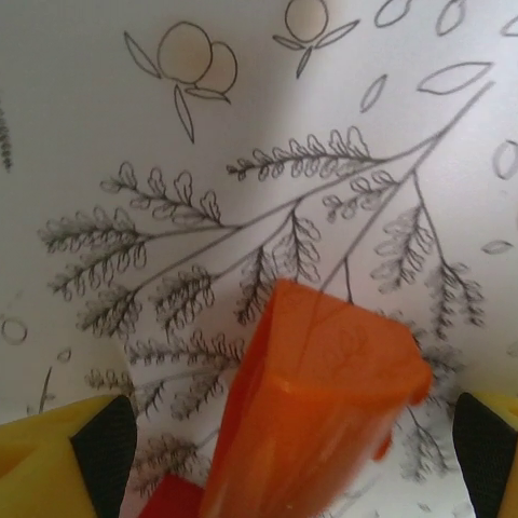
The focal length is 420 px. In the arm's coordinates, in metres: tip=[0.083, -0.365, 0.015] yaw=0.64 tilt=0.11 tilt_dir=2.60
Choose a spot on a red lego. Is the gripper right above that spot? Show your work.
Red lego: pixel (168, 499)
Where the gripper would land: (293, 413)
Offset right in the image ≈ -0.032 m
Offset up in the image ≈ -0.028 m
Image right, in the arm's axes = (cos(yaw), sin(yaw)) = (cos(0.64), sin(0.64)) = (0.802, 0.597)
Image up, in the arm's axes = (-sin(yaw), cos(yaw)) = (-0.597, 0.802)
Move = offset right × image right + offset up × image up = -0.032 × (0.802, 0.597) + (-0.028) × (-0.597, 0.802) = (-0.009, -0.042) m
Goal = tip + move = (0.083, -0.365) + (-0.009, -0.042) = (0.074, -0.407) m
Distance to move = √((-0.009)² + (-0.042)²) = 0.043 m
Lined up (within 0.02 m)? 0.043 ≥ 0.02, so no
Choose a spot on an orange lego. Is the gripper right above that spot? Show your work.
Orange lego: pixel (315, 410)
Where the gripper would land: (293, 413)
Offset right in the image ≈ 0.005 m
Offset up in the image ≈ 0.025 m
Image right, in the arm's axes = (cos(yaw), sin(yaw)) = (cos(0.64), sin(0.64)) = (0.802, 0.597)
Image up, in the arm's axes = (-sin(yaw), cos(yaw)) = (-0.597, 0.802)
Move = offset right × image right + offset up × image up = 0.005 × (0.802, 0.597) + 0.025 × (-0.597, 0.802) = (-0.011, 0.023) m
Goal = tip + move = (0.083, -0.365) + (-0.011, 0.023) = (0.072, -0.342) m
Distance to move = √((-0.011)² + 0.023²) = 0.025 m
Lined up (within 0.02 m)? 0.025 ≥ 0.02, so no
